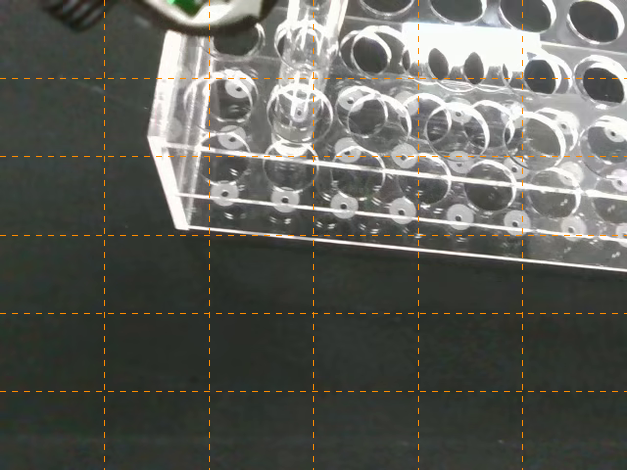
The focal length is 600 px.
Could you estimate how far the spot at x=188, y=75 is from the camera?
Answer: ~0.189 m.
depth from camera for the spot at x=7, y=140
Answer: ~0.239 m.
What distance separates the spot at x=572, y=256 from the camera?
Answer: ~0.251 m.
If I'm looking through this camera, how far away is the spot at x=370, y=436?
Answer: ~0.220 m.
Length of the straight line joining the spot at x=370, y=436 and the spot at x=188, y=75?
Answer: ~0.141 m.
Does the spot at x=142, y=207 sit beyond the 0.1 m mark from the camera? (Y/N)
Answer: Y.
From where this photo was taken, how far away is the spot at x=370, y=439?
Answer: ~0.220 m.
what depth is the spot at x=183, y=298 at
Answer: ~0.227 m.
